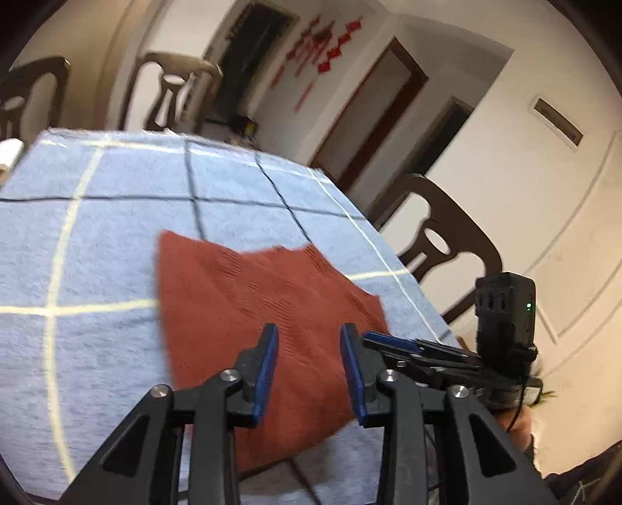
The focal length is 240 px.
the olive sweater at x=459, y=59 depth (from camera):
olive sweater not found
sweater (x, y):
x=241, y=303
